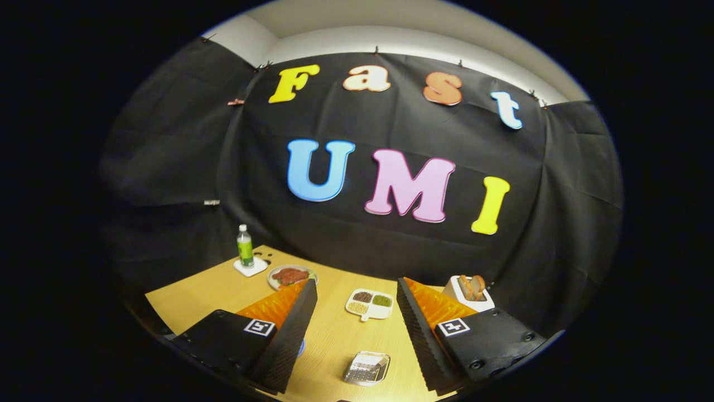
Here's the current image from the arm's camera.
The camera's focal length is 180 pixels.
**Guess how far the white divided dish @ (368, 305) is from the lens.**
21 inches

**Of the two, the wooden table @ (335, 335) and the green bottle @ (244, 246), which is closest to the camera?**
The wooden table

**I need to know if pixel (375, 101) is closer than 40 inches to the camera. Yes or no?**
Yes

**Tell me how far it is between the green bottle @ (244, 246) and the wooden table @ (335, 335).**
20 inches

